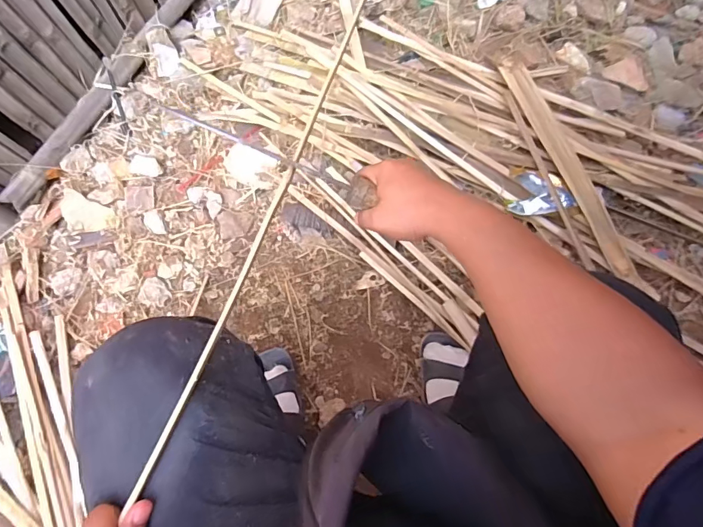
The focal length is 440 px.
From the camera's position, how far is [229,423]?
0.398 m

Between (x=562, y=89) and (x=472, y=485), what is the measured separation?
2.832 feet

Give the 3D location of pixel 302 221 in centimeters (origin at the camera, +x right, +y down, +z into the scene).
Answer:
(-10.0, -8.8, 87.1)

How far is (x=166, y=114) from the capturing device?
0.903 meters

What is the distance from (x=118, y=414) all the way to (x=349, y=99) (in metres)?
0.722

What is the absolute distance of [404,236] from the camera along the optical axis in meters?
0.424

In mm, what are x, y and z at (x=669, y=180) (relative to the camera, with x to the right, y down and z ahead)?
(605, -162, 846)

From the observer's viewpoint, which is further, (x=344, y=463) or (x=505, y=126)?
(x=505, y=126)

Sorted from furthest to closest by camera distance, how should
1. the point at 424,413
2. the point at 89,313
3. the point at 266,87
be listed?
1. the point at 266,87
2. the point at 89,313
3. the point at 424,413

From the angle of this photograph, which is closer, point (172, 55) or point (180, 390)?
point (180, 390)

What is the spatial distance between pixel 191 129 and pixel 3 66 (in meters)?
0.336

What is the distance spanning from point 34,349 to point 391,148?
752 millimetres

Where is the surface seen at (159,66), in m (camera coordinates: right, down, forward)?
(-0.434, -0.447, 0.932)

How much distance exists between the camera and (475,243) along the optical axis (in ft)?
1.225

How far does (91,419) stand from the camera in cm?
37.5

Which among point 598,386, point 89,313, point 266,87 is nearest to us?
point 598,386

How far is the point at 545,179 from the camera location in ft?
2.673

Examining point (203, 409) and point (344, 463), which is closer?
point (344, 463)

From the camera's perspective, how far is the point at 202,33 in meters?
1.013

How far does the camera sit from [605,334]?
12.55 inches

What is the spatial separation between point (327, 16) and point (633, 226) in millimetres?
817

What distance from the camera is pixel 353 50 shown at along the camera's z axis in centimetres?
91.8

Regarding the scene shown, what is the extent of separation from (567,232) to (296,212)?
19.95 inches
